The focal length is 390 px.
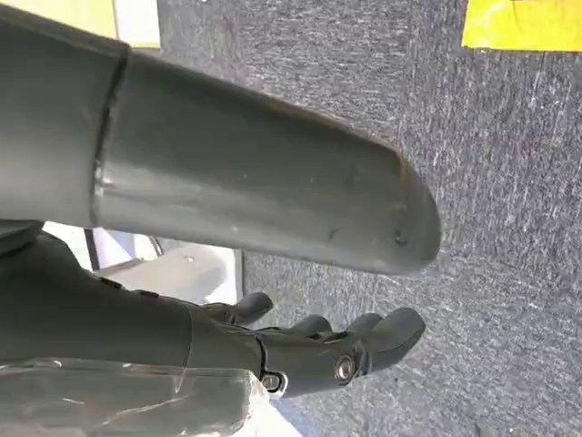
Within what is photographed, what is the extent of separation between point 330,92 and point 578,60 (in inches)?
17.64

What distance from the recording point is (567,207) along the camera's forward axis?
20.56 inches

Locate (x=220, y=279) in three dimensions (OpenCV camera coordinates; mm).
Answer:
(-232, 201, 1320)

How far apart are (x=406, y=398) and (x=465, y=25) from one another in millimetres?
749

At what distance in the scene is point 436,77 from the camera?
62.9cm

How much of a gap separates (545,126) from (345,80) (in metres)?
0.383

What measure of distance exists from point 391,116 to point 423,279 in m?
0.316

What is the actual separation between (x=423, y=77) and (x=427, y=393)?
0.631 meters

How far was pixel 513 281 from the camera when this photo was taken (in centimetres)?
60.9

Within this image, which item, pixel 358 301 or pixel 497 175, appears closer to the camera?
pixel 497 175

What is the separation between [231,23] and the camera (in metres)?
1.010

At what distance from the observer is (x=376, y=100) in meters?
0.734

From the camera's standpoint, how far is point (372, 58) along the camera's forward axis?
71.5cm

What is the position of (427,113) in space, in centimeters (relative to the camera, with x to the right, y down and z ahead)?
(23.3, -17.8, 65.6)

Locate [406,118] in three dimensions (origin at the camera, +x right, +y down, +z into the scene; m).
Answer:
(0.207, -0.177, 0.690)

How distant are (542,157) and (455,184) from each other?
0.142 m

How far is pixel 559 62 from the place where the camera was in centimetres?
49.0

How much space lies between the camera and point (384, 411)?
93.4cm

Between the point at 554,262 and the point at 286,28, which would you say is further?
the point at 286,28

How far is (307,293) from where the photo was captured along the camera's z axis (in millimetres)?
1061

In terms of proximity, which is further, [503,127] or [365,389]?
[365,389]
